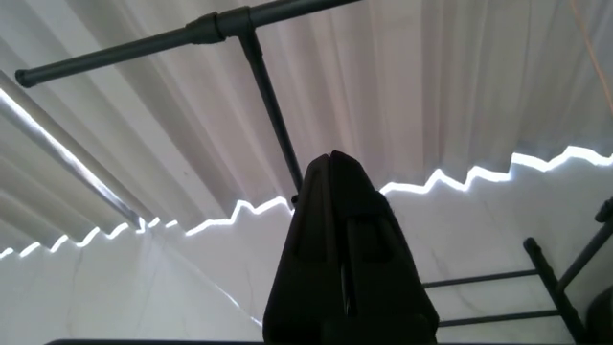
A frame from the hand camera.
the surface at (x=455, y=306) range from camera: 1.115m
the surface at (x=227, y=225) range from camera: 1.574m
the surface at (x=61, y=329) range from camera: 1.396m
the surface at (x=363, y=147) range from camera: 1.327m
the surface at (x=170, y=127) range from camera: 1.219m
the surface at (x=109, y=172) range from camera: 1.390m
